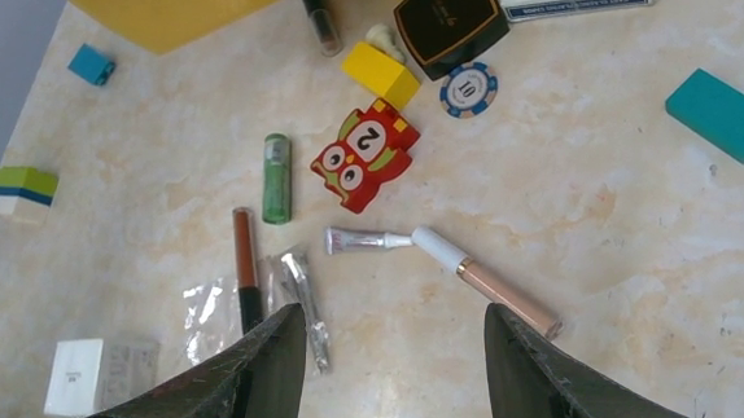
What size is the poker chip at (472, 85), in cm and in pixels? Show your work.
Physical span ~ 3.7 cm
Edge pixels: (447, 111), (489, 70)
Apparent span = sqrt((489 - 447)**2 + (111 - 70)**2) = 59 px
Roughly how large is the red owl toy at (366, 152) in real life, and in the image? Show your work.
Physical span ~ 6.9 cm
Edge pixels: (329, 188), (403, 118)
Apparent span = sqrt((403 - 329)**2 + (188 - 118)**2) = 102 px
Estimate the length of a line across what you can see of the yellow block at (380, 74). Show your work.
Physical span ~ 5.6 cm
Edge pixels: (348, 54), (413, 95)
Apparent span = sqrt((413 - 348)**2 + (95 - 54)**2) = 77 px
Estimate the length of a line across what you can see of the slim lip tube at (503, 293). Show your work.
Physical span ~ 10.4 cm
Edge pixels: (413, 232), (558, 330)
Apparent span = sqrt((558 - 413)**2 + (330 - 232)**2) = 175 px
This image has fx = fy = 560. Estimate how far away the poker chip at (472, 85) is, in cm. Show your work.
Distance = focal length * physical span / apparent span = 560 * 3.7 / 59 = 35.1 cm
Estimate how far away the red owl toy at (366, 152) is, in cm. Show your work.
Distance = focal length * physical span / apparent span = 560 * 6.9 / 102 = 37.9 cm
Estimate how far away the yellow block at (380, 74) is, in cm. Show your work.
Distance = focal length * physical span / apparent span = 560 * 5.6 / 77 = 40.7 cm
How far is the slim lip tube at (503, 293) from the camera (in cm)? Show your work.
Distance = focal length * physical span / apparent span = 560 * 10.4 / 175 = 33.3 cm
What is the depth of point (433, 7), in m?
0.38
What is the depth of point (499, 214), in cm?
33.6
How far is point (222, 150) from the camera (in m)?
0.47
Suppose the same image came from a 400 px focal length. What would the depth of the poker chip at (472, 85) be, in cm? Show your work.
Distance = focal length * physical span / apparent span = 400 * 3.7 / 59 = 25.1 cm
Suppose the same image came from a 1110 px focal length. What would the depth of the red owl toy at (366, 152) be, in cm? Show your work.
Distance = focal length * physical span / apparent span = 1110 * 6.9 / 102 = 75.1 cm
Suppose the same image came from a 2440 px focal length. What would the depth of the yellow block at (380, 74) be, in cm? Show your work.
Distance = focal length * physical span / apparent span = 2440 * 5.6 / 77 = 177.5 cm
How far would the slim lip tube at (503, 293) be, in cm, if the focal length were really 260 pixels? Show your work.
Distance = focal length * physical span / apparent span = 260 * 10.4 / 175 = 15.5 cm
